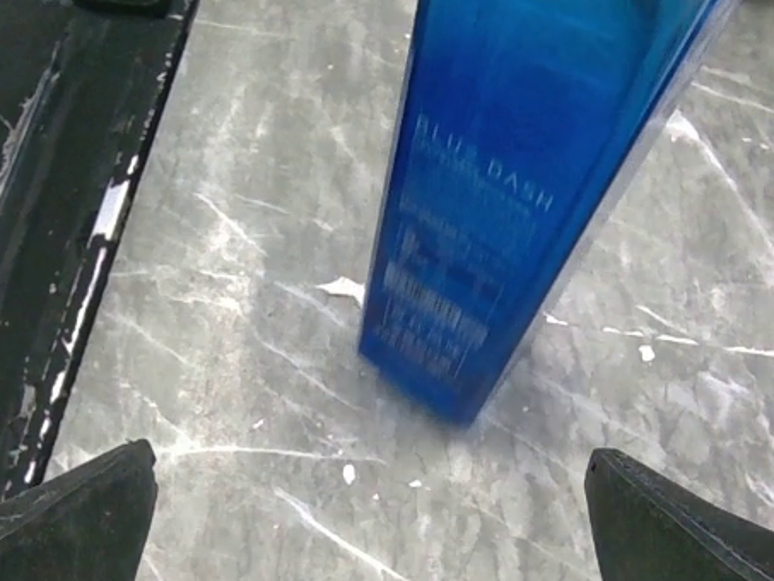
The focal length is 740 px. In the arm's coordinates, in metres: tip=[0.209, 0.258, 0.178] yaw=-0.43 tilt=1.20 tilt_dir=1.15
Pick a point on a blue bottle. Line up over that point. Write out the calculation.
Blue bottle: at (554, 48)
Where the gripper would land: (399, 550)
Error right in the image ~ 0.041 m
Error up in the image ~ 0.086 m
Image right, in the arm's axes = (cos(yaw), sin(yaw)) = (cos(-0.43), sin(-0.43)) = (0.909, -0.417)
Image up, in the arm's axes = (-sin(yaw), cos(yaw)) = (0.417, 0.909)
Move = error right * image right + error up * image up = 0.041 * (0.909, -0.417) + 0.086 * (0.417, 0.909) = (0.073, 0.061) m
Target = tip + move = (0.209, 0.258) + (0.073, 0.061) = (0.282, 0.319) m
Distance to move = sqrt(0.073**2 + 0.061**2) = 0.095 m
Lined up before the move (within 0.02 m)? 0.095 >= 0.02, so no
